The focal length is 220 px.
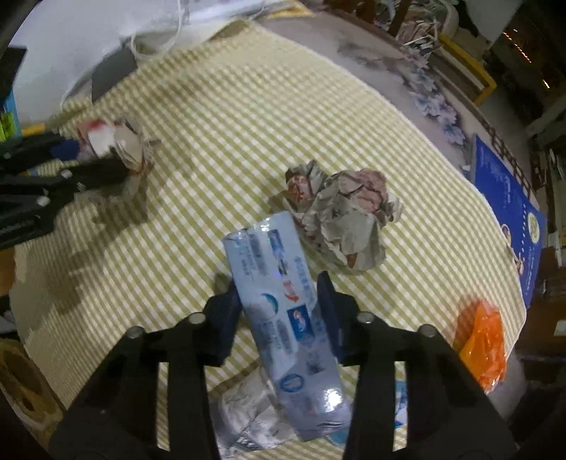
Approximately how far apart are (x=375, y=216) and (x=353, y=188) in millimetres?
22

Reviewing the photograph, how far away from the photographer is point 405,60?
0.261m

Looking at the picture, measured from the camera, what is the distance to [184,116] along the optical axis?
0.618 feet

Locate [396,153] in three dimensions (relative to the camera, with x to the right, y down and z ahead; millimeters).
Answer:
(119, -71, 195)

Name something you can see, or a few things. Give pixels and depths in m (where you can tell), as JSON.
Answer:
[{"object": "light blue carton", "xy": [283, 308], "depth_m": 0.101}, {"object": "blue booklet", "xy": [509, 219]}, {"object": "orange plastic wrapper", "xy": [485, 350]}]

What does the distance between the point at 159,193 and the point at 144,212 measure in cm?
2.2

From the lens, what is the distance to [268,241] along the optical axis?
0.106 meters

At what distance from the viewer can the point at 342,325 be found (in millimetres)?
74

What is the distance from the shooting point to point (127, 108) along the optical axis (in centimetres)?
18.4

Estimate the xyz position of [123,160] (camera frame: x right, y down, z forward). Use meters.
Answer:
(-0.091, -0.036, 0.099)

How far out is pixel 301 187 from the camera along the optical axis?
5.30 inches

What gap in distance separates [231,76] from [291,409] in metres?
0.297

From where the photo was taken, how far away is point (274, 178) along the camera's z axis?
17.8cm

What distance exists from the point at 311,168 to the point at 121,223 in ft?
0.558

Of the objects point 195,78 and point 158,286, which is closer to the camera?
point 158,286

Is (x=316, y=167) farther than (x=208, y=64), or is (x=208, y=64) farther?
(x=208, y=64)

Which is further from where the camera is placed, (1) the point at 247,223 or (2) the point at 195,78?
(2) the point at 195,78

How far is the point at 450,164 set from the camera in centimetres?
19.9
